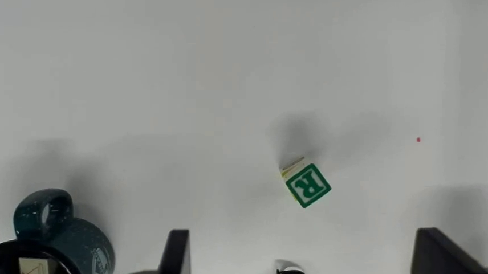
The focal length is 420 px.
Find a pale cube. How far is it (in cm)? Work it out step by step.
Position in the image: (35, 271)
Edge pixels: (20, 272), (54, 272)
Apparent size = 54 − 20 = 34 px
Real size ≈ 3.3 cm
Distance from the camera = focal length × real size / apparent size = 420 × 3.3 / 34 = 40.8 cm
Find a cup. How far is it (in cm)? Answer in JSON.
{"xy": [83, 245], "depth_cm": 39.8}
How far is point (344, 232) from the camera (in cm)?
43.2
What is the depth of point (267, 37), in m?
0.393
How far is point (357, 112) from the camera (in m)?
0.403
